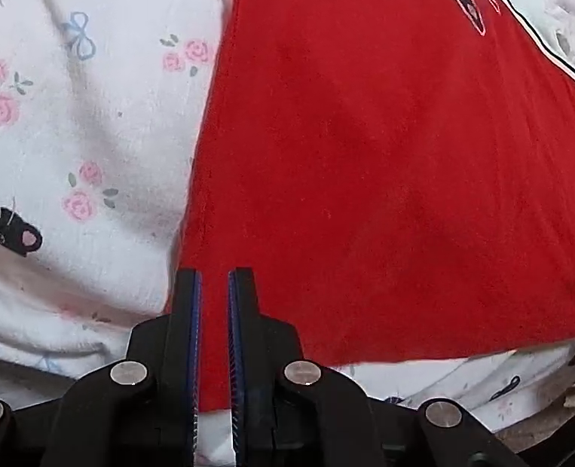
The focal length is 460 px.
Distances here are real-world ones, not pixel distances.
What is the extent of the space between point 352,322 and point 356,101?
92 mm

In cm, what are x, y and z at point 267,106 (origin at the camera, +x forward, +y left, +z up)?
(16.4, 0.7, 4.6)

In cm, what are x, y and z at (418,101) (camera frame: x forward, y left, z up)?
(20.1, -6.2, 5.8)

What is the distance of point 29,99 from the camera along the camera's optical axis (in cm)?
13.2

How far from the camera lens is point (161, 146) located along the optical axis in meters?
0.149

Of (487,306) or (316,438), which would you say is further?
(487,306)

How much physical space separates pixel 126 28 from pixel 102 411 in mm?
133

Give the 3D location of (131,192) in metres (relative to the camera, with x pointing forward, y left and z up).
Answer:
(0.150, 0.053, 0.013)

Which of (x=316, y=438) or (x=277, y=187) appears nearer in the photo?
(x=316, y=438)

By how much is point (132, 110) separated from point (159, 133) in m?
0.012

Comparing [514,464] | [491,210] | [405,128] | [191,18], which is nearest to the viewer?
[514,464]

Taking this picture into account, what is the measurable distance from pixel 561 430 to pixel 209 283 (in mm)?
524

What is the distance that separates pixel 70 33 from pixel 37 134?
0.123 feet

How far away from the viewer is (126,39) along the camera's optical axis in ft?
0.477

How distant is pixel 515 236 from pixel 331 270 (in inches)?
4.96

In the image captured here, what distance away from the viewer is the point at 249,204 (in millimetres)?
162

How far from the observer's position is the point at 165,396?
0.077 meters

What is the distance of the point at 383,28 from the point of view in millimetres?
204

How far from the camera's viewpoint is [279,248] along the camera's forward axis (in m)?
0.169

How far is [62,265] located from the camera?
0.143 metres

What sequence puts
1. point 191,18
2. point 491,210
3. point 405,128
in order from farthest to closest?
point 491,210
point 405,128
point 191,18

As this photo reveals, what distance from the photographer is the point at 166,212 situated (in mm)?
156
